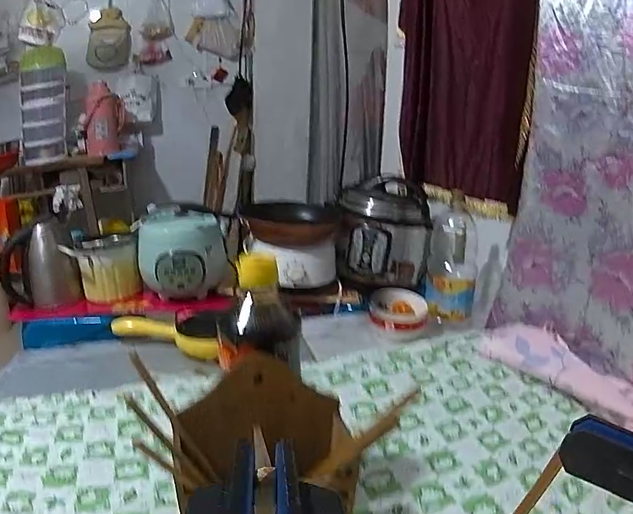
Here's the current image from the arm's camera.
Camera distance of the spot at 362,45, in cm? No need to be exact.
Approximately 233 centimetres.
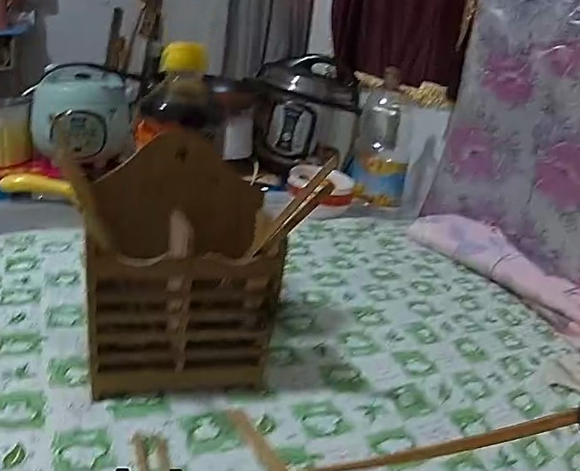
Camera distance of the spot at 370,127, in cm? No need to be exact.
Approximately 100 centimetres.
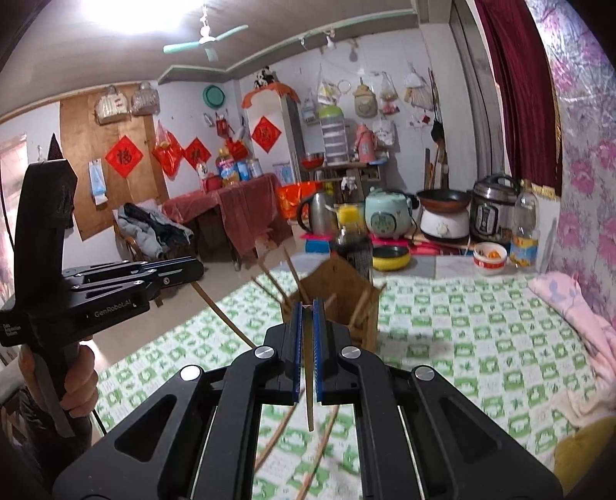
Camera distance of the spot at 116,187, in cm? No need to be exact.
Approximately 169 centimetres.
